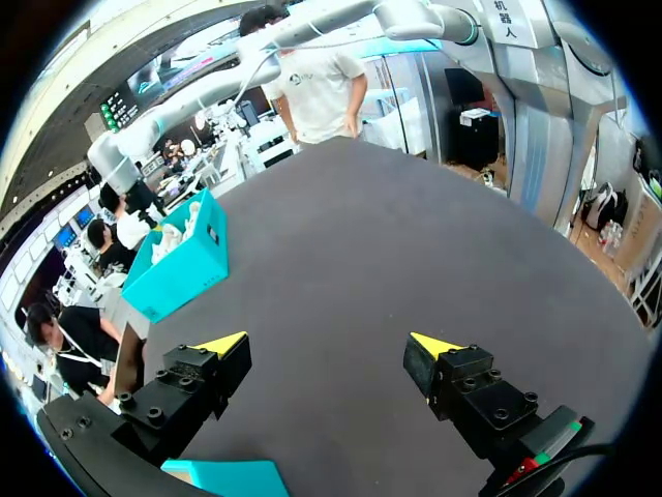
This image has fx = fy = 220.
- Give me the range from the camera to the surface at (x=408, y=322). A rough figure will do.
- The distance between the lens and the surface at (x=408, y=322) is 11 in.
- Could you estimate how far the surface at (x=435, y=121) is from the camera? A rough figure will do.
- The picture puts the surface at (x=435, y=121) at a depth of 58 in.
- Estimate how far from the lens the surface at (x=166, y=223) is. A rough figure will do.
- Along the camera's viewing axis, the surface at (x=166, y=223) is 26 in out.
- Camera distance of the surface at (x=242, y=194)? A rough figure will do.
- Along the camera's viewing axis, the surface at (x=242, y=194) is 34 in out.
